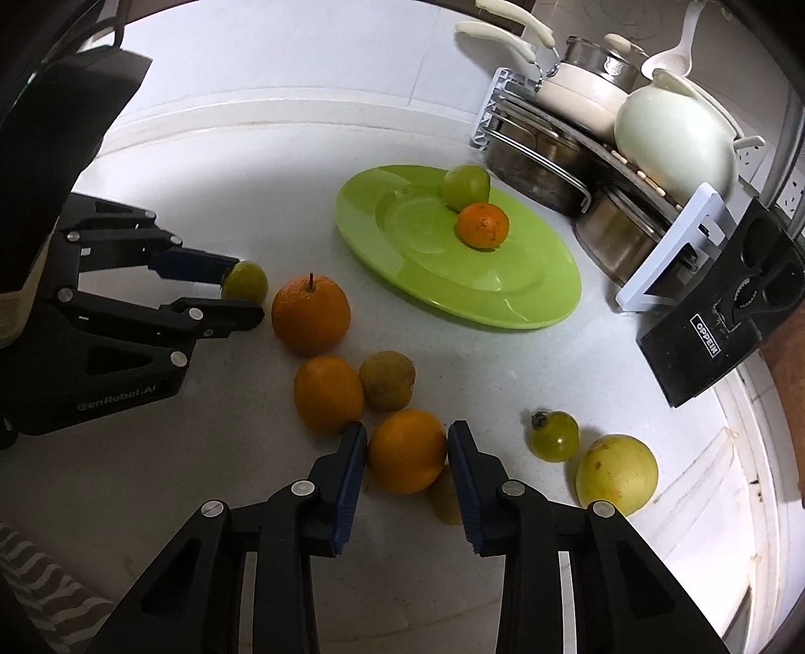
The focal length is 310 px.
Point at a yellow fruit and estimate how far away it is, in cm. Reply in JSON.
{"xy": [387, 373], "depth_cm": 14.0}
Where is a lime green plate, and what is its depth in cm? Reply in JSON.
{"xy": [395, 221], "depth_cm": 24.4}
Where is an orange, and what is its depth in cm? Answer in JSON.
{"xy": [406, 453], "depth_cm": 11.0}
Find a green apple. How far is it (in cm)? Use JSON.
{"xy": [465, 184], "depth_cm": 25.2}
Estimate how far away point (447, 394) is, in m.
0.168
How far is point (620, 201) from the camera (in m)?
0.263
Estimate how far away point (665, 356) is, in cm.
22.1
